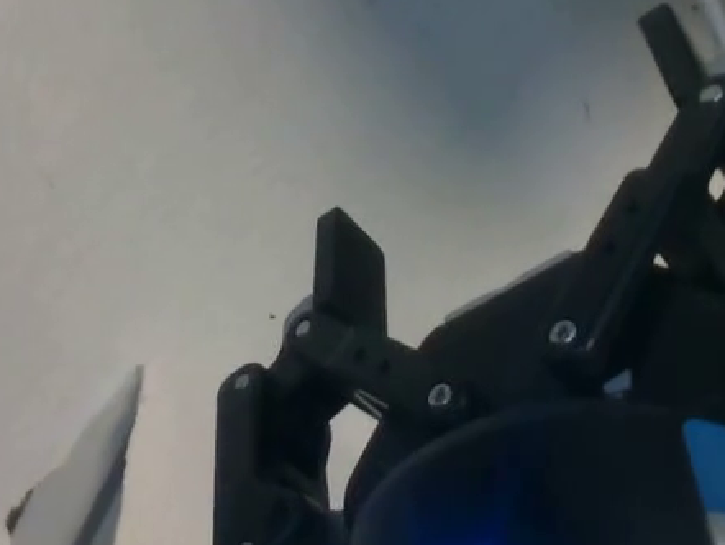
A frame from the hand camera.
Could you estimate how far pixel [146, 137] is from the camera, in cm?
Maybe 46.5 cm.
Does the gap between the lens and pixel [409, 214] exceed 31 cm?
yep
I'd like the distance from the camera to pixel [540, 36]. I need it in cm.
Roughly 49.9 cm from the viewpoint.
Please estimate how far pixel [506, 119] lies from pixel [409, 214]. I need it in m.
About 0.069 m apart.
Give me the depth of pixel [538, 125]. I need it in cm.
Roughly 51.5 cm.
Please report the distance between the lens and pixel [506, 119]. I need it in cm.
About 50.9 cm.
